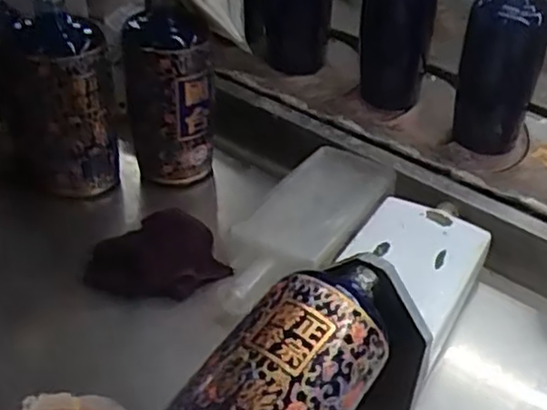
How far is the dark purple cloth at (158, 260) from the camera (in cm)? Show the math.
Edge pixels: (86, 285), (204, 224)
Actual size ≈ 11.4 cm
Size in the image = √((204 − 86)² + (285 − 224)²) = 133 px
Focal length ≈ 690 px
Distance = focal length × actual size ÷ size in the image = 690 × 11.4 ÷ 133 = 59.1 cm
